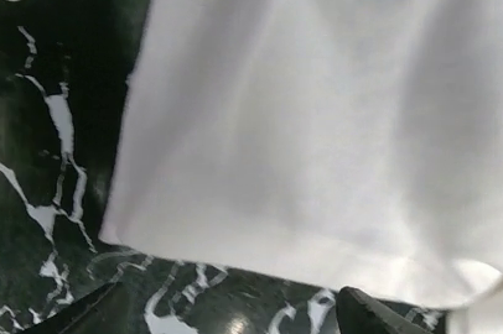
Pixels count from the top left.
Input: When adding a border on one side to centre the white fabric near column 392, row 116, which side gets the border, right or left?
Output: right
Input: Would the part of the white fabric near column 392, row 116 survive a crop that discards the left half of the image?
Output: yes
